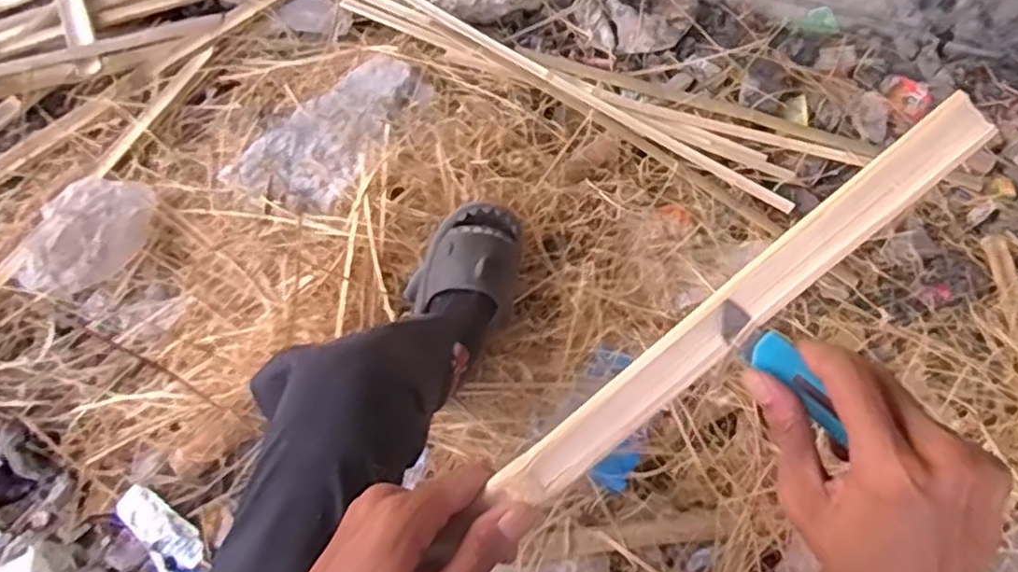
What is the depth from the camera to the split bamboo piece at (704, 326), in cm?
34.6
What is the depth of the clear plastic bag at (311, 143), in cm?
114.4
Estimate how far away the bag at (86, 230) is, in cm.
103.6
